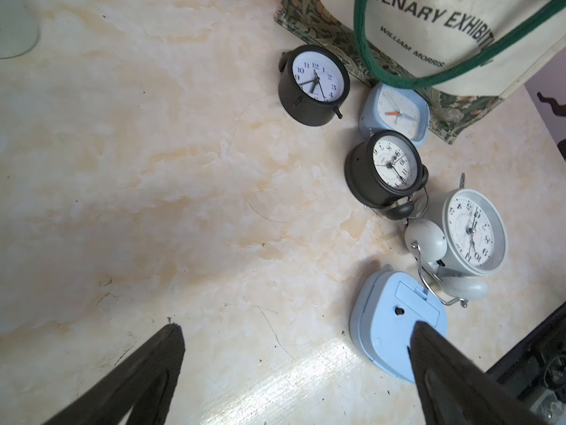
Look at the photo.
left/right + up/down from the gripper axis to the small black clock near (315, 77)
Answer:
right by 2.8 centimetres / up by 8.6 centimetres
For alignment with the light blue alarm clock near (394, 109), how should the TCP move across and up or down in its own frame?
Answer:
right by 14.6 centimetres / up by 4.7 centimetres
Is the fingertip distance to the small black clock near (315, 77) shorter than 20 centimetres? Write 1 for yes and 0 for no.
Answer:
0
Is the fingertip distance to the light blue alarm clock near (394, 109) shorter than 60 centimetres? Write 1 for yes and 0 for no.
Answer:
1
